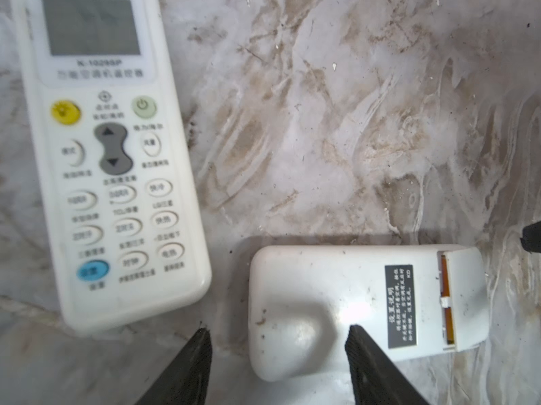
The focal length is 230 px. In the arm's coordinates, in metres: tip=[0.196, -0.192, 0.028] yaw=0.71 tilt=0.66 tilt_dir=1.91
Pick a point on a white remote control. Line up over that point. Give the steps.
White remote control: pixel (129, 250)
Where the gripper would land: (273, 340)
Offset right in the image ≈ -0.055 m
Offset up in the image ≈ 0.036 m
Image right, in the arm's axes = (cos(yaw), sin(yaw)) = (cos(0.71), sin(0.71)) = (0.758, 0.652)
Image up, in the arm's axes = (-sin(yaw), cos(yaw)) = (-0.652, 0.758)
Move = offset right * image right + offset up * image up = -0.055 * (0.758, 0.652) + 0.036 * (-0.652, 0.758) = (-0.065, -0.009) m
Goal = tip + move = (0.196, -0.192) + (-0.065, -0.009) = (0.131, -0.201) m
Length of the move = sqrt((-0.065)^2 + (-0.009)^2) = 0.066 m
Lined up already (within 0.02 m)? 0.066 >= 0.02, so no
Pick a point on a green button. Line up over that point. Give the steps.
Green button: pixel (145, 109)
Where the gripper would land: (273, 340)
Offset right in the image ≈ -0.053 m
Offset up in the image ≈ 0.085 m
Image right, in the arm's axes = (cos(yaw), sin(yaw)) = (cos(0.71), sin(0.71)) = (0.758, 0.652)
Image up, in the arm's axes = (-sin(yaw), cos(yaw)) = (-0.652, 0.758)
Move = offset right * image right + offset up * image up = -0.053 * (0.758, 0.652) + 0.085 * (-0.652, 0.758) = (-0.096, 0.030) m
Goal = tip + move = (0.196, -0.192) + (-0.096, 0.030) = (0.100, -0.162) m
Length of the move = sqrt((-0.096)^2 + 0.030^2) = 0.101 m
Lined up already (within 0.02 m)? 0.101 >= 0.02, so no
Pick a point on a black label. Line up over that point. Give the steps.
Black label: pixel (400, 280)
Where the gripper would land: (273, 340)
Offset right in the image ≈ 0.066 m
Offset up in the image ≈ 0.020 m
Image right, in the arm's axes = (cos(yaw), sin(yaw)) = (cos(0.71), sin(0.71)) = (0.758, 0.652)
Image up, in the arm's axes = (-sin(yaw), cos(yaw)) = (-0.652, 0.758)
Move = offset right * image right + offset up * image up = 0.066 * (0.758, 0.652) + 0.020 * (-0.652, 0.758) = (0.037, 0.058) m
Goal = tip + move = (0.196, -0.192) + (0.037, 0.058) = (0.233, -0.134) m
Length of the move = sqrt(0.037^2 + 0.058^2) = 0.069 m
Lined up already (within 0.02 m)? 0.069 >= 0.02, so no
